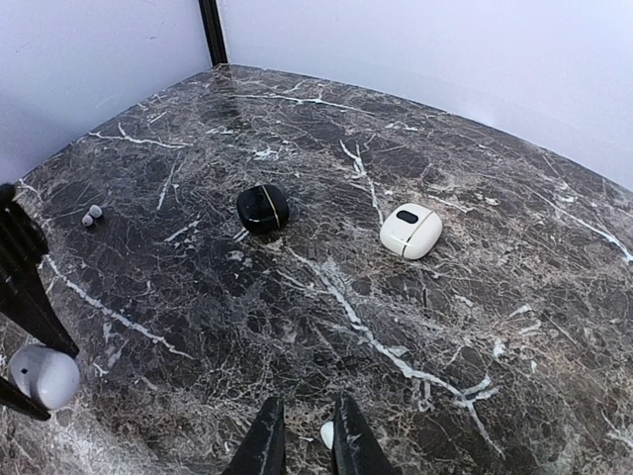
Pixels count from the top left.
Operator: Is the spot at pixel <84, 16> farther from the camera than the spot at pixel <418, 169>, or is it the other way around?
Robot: The spot at pixel <84, 16>
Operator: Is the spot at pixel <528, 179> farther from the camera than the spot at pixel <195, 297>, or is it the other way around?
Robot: The spot at pixel <528, 179>
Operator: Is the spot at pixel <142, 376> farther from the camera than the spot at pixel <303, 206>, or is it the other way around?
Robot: The spot at pixel <303, 206>
